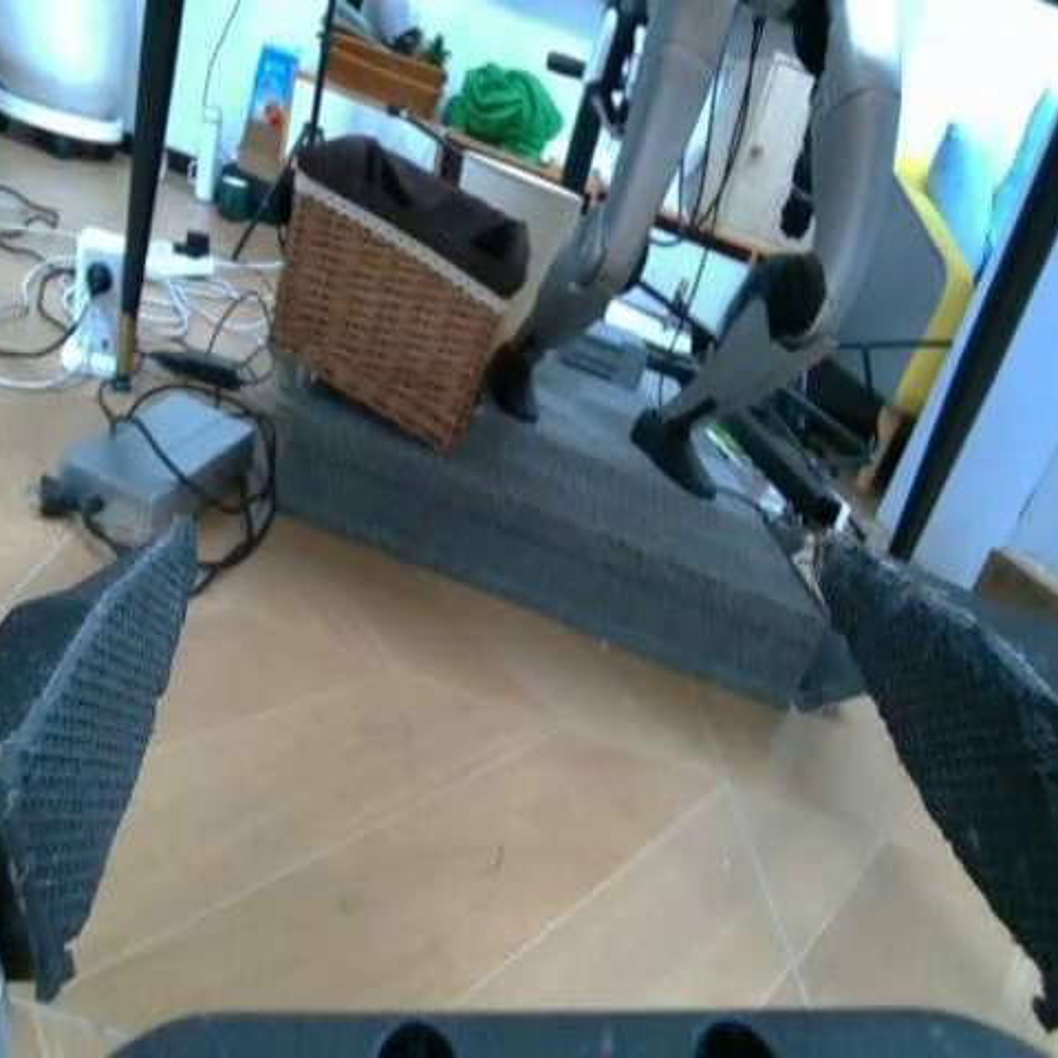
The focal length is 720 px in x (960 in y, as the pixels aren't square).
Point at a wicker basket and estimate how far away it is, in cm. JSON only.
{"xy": [382, 318], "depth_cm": 95.4}
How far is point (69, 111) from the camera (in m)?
2.147
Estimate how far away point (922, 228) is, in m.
1.993
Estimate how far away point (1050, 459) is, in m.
1.393
